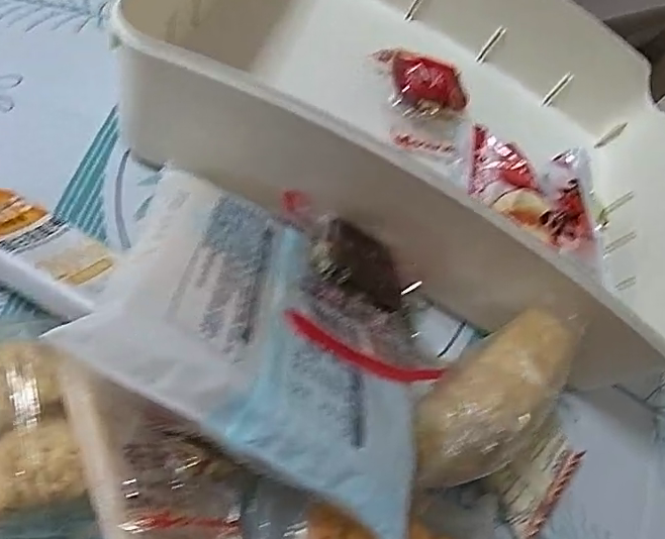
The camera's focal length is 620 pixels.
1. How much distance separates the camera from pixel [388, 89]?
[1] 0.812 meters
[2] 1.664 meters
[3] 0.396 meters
3
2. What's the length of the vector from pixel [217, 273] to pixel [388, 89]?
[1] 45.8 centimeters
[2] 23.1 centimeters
2
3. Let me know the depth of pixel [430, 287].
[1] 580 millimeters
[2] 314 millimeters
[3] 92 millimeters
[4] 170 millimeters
2
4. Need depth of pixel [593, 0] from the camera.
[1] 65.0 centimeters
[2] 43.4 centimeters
1
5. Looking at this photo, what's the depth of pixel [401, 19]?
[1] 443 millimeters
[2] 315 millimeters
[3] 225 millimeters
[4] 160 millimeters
1
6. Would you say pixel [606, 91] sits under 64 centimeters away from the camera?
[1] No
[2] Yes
2
